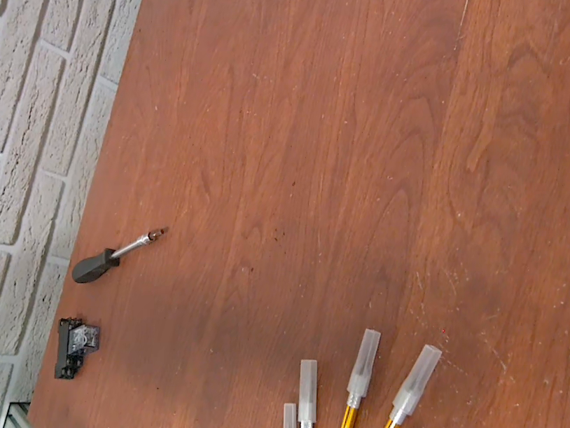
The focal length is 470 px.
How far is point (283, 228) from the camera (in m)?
0.387
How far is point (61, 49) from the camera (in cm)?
67.6
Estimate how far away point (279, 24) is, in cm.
45.2
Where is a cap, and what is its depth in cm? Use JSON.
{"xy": [412, 390], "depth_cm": 27.4}
